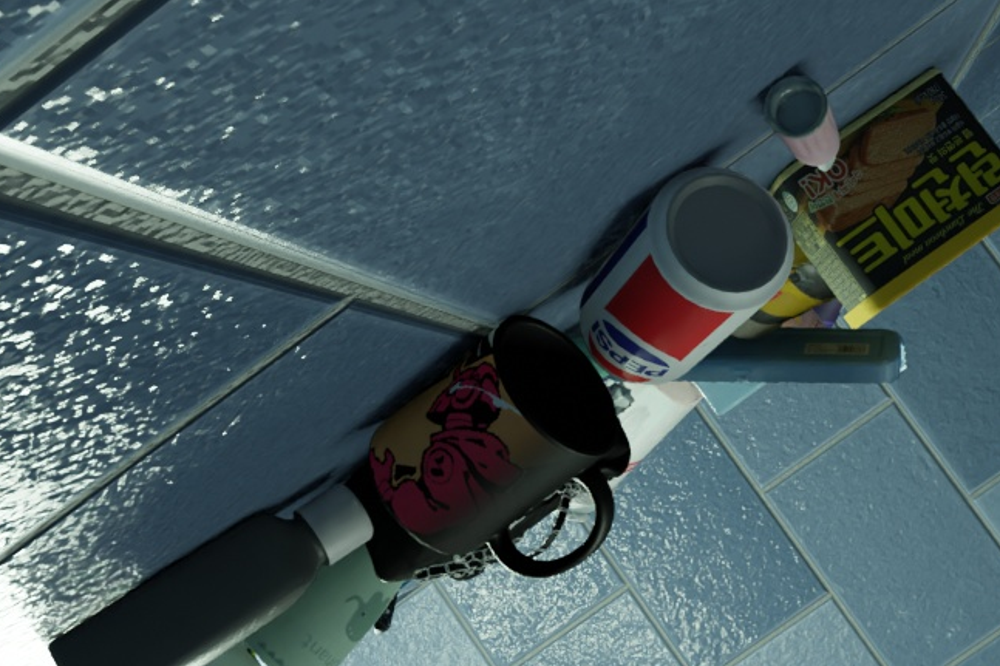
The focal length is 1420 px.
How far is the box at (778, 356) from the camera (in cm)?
102.2
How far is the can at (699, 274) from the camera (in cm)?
68.9
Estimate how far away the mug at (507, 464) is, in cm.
71.1
